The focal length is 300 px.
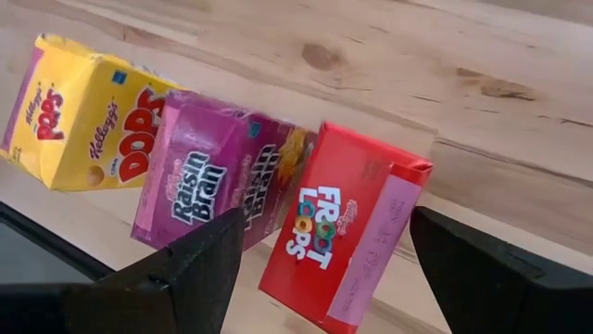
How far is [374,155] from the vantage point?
10.5cm

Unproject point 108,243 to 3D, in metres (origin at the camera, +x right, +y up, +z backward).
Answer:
(-0.193, -0.075, -0.297)

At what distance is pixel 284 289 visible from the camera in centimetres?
11.3

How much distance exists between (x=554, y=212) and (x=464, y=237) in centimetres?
16.8

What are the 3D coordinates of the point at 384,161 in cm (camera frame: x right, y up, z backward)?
(2.8, 0.2, -10.3)

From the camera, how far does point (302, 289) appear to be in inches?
4.36

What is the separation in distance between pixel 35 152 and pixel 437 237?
18.0 cm

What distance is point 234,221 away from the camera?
9.4 centimetres

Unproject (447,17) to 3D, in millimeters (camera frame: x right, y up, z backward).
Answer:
(100, 104, -207)

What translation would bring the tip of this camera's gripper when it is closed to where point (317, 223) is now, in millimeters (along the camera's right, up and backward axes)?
(-5, -1, 0)

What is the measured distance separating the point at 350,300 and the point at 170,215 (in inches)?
3.12

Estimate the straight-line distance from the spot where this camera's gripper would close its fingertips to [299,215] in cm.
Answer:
1.2

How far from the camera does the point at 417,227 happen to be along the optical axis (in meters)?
0.10

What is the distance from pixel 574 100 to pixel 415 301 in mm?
170

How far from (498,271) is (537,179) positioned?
0.567 ft

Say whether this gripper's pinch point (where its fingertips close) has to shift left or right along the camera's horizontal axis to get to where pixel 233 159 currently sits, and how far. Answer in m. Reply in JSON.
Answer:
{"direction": "left", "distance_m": 0.038}

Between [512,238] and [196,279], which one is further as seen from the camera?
[512,238]

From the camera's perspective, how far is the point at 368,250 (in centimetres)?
10.3

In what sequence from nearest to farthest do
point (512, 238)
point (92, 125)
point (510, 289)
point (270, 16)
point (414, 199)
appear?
1. point (510, 289)
2. point (414, 199)
3. point (92, 125)
4. point (512, 238)
5. point (270, 16)

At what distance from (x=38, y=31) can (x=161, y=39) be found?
0.515ft

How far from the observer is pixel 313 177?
11.1cm

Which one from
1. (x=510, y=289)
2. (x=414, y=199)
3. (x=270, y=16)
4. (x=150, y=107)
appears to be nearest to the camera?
(x=510, y=289)

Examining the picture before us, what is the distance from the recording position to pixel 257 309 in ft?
0.83

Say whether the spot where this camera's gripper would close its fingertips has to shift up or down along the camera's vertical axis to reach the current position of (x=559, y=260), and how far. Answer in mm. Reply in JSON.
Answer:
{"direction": "down", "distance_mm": 42}

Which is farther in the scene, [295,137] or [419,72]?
[419,72]

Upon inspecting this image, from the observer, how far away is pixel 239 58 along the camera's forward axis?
251 mm

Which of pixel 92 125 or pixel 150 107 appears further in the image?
pixel 150 107
